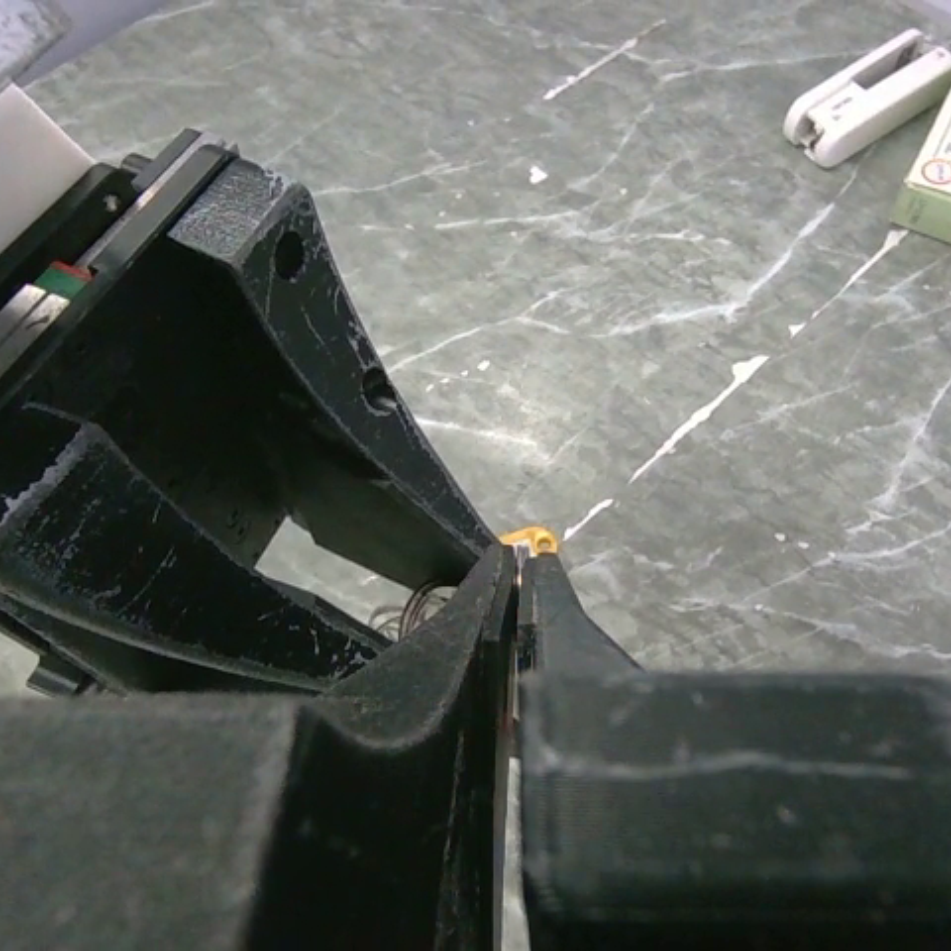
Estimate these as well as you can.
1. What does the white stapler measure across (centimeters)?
~4.3 centimeters
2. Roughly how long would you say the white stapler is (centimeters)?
~10.1 centimeters
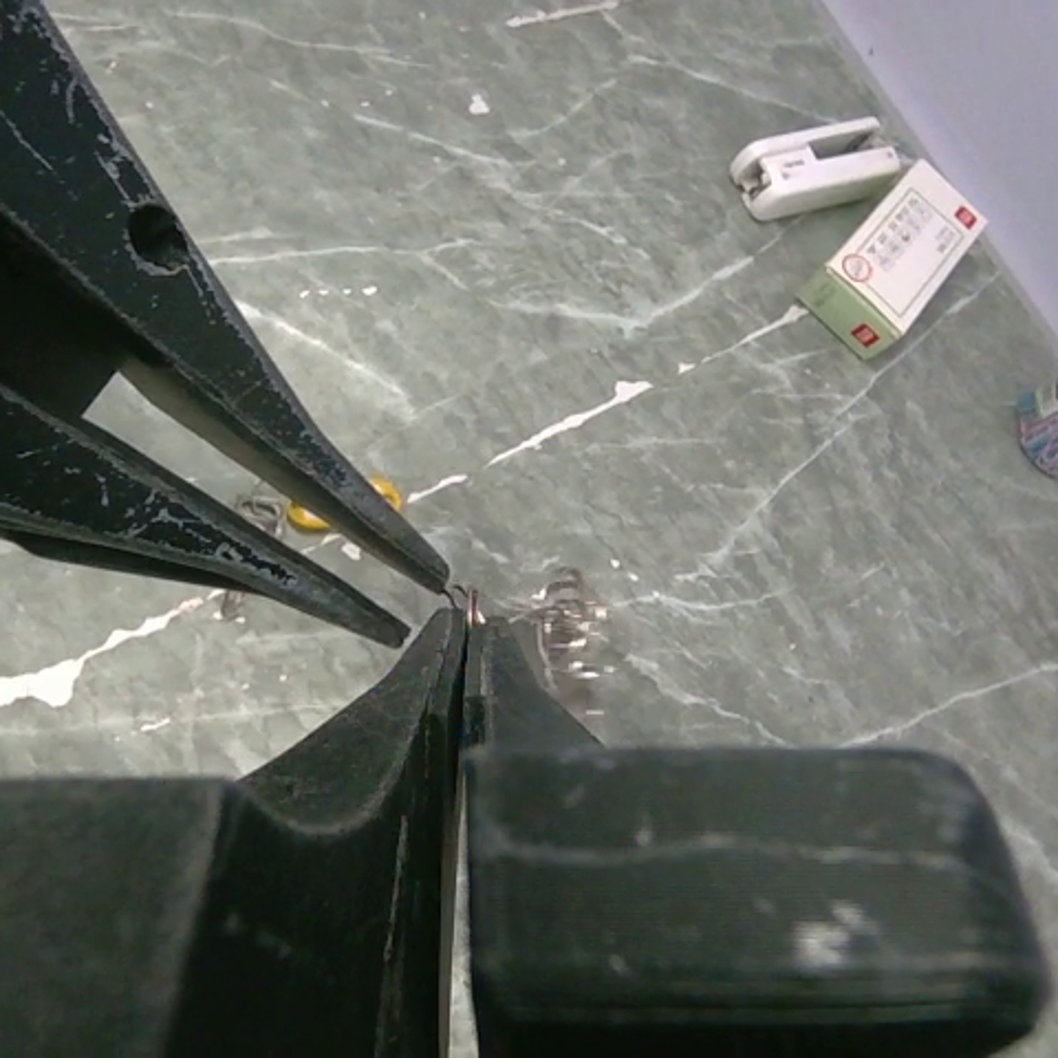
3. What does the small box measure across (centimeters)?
~5.2 centimeters
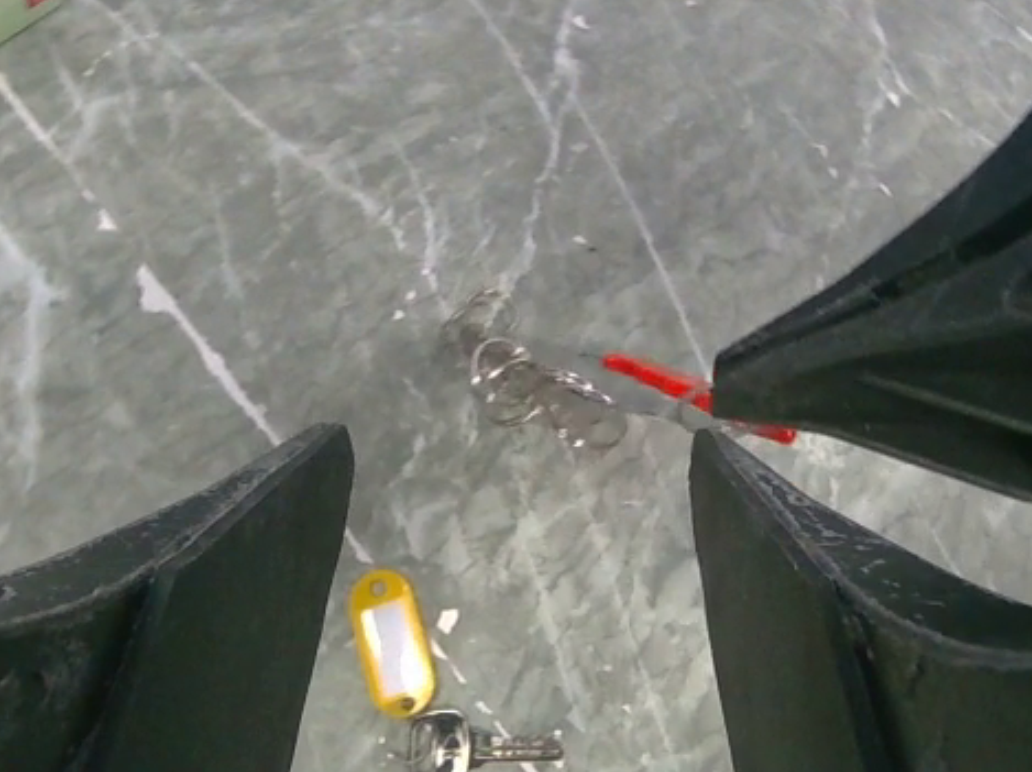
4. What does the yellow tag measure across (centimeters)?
~2.2 centimeters
